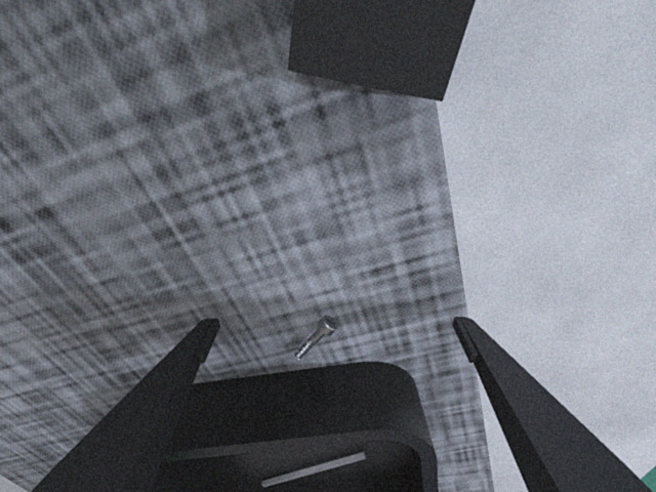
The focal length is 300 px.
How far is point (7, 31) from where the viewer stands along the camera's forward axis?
0.080 m

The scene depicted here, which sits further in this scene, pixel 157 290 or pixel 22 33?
pixel 157 290

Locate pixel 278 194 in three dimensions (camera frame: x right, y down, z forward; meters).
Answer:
(-0.017, -0.017, 0.101)

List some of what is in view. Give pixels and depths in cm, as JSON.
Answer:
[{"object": "bolt", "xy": [325, 327], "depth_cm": 12.0}, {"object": "tray", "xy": [299, 422], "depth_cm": 12.0}]

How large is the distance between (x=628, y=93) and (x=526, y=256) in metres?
0.056

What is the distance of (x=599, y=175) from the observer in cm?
9.9

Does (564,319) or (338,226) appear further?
(564,319)

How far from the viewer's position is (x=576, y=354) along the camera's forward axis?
5.45 inches

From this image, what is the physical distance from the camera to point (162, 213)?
4.14 inches

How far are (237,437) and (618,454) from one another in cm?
22.0

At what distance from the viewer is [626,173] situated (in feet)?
0.324

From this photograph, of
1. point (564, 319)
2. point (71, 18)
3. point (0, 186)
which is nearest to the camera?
point (71, 18)

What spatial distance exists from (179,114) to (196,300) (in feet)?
0.232

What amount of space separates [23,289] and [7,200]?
40mm

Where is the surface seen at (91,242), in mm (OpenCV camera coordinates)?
(-86, -1, 111)

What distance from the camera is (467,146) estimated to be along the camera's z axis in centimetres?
9.5

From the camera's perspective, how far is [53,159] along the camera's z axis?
0.096 meters

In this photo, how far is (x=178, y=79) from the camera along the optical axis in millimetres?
85
